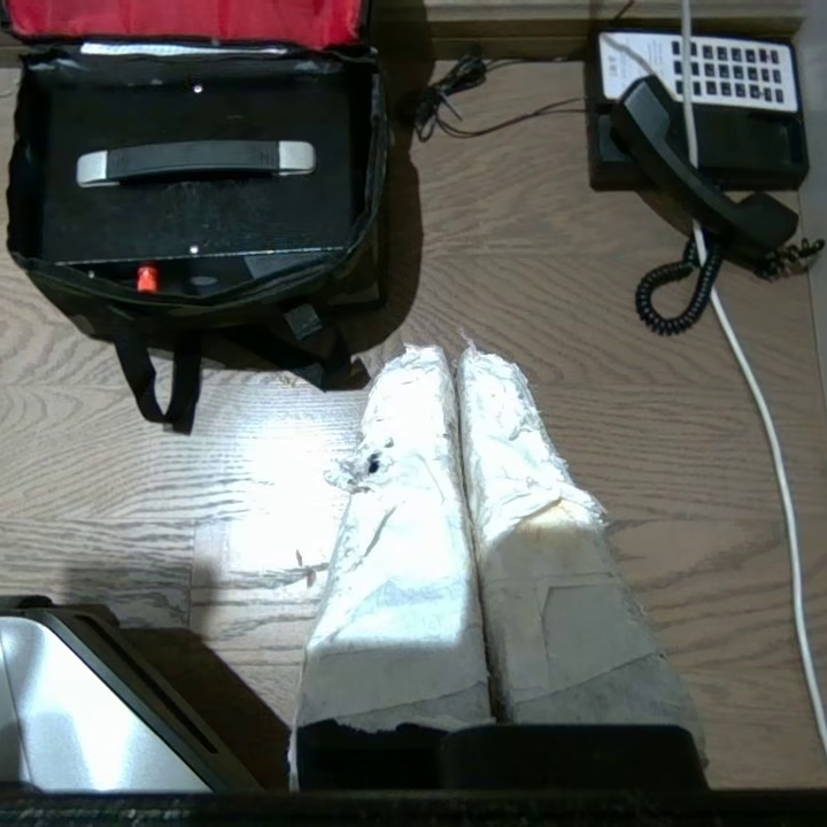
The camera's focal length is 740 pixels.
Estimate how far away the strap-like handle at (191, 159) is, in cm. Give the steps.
Physical span: about 19.9 cm
Endpoints: (78, 166), (314, 153)
Span in the image = sqrt((314 - 78)^2 + (166 - 153)^2) = 236 px
Depth = focal length * physical span / span in the image = 740 * 19.9 / 236 = 62.4 cm
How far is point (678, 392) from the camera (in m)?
0.724
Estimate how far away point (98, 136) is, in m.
0.628
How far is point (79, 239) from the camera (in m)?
0.612
